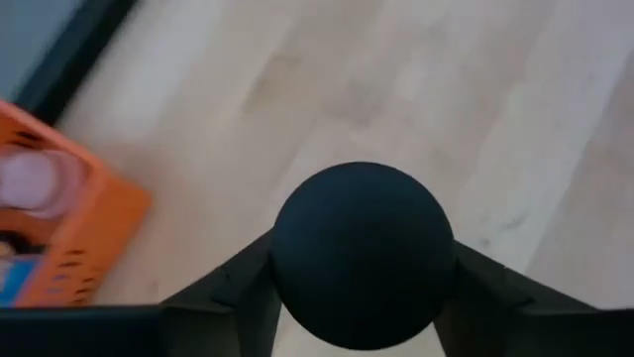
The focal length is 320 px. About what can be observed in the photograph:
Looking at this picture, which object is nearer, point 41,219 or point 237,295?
point 237,295

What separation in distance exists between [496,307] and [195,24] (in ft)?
0.776

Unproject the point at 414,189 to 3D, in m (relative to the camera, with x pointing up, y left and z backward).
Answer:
(-0.002, -0.023, -0.078)

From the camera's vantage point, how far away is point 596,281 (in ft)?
0.523

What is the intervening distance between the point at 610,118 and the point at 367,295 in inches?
7.35

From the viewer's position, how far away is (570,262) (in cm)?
16.2

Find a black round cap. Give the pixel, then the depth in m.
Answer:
(362, 252), 0.075 m

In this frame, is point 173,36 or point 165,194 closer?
point 165,194

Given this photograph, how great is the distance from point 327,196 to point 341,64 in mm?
142

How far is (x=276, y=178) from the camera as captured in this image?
19.1 cm

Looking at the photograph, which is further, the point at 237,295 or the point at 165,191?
the point at 165,191

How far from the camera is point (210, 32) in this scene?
21.5 cm

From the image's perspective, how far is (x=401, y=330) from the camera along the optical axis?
0.073m

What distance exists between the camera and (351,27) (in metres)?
0.202

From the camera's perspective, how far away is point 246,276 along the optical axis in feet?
0.231

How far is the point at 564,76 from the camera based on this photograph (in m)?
0.179

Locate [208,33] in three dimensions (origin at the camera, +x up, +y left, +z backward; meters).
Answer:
(0.101, 0.075, -0.215)

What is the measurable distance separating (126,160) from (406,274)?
199 millimetres
